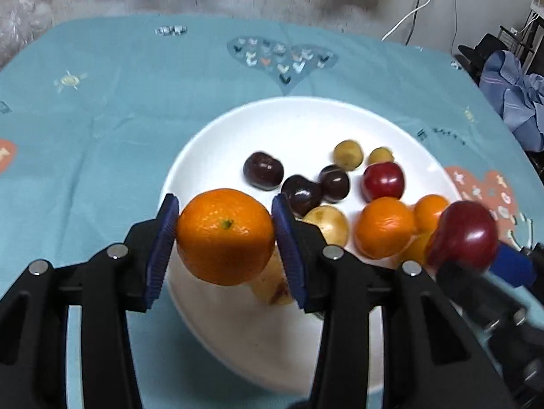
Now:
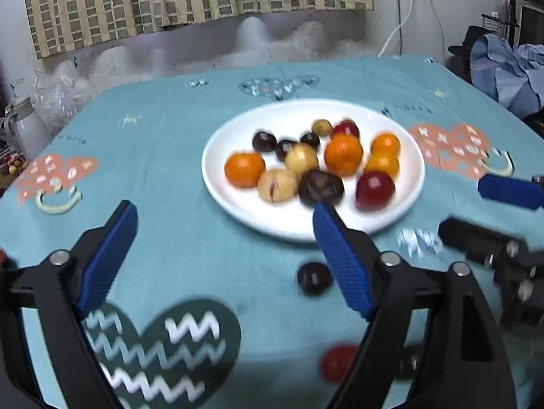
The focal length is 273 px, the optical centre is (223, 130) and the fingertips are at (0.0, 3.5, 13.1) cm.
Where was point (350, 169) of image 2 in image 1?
[392, 255]
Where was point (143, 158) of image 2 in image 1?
[76, 153]
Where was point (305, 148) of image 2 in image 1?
[336, 214]
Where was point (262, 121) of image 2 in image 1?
[264, 126]
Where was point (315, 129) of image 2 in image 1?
[341, 157]
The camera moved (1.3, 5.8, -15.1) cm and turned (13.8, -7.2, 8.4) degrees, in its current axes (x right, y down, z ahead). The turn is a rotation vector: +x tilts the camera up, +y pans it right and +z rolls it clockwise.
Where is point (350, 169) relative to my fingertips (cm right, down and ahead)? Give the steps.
In image 1: (392, 255)
Lens distortion: too large to triangulate
Depth ≈ 26.7 cm
Right of the camera ≈ 13.5 cm
Down from the camera ≈ 4.1 cm
From the fingertips = (right, down, depth) − fingertips = (13.5, 4.1, 26.7) − (0.0, 3.5, 13.1) = (13.5, 0.6, 13.6) cm
If I closed now, would that point be between the fingertips? no
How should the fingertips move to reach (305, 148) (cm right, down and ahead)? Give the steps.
In image 1: (336, 214)
Lens distortion: significant, but it mostly cancels in the depth
Corrected for the turn = (336, 214) rotated by (-13.8, 7.2, -8.4) degrees = (413, 278)
Parallax in y = 278 − 148 = 130 px
Pixels from centre = 278 − 130 = 148 px
Depth = (focal length × move down − pixels from centre × move ahead) ÷ parallax = (273 × 5.8 − 148 × (-15.1)) ÷ 130 = (1583.4 − (-2234.8)) ÷ 130 = 3818.2 ÷ 130 = 29.4 cm
Right of the camera ≈ 9.1 cm
Down from the camera ≈ 2.0 cm
From the fingertips = (right, down, depth) − fingertips = (9.1, 2.0, 29.4) − (0.0, 3.5, 13.1) = (9.1, -1.5, 16.3) cm
If I closed now, would that point be between the fingertips? no
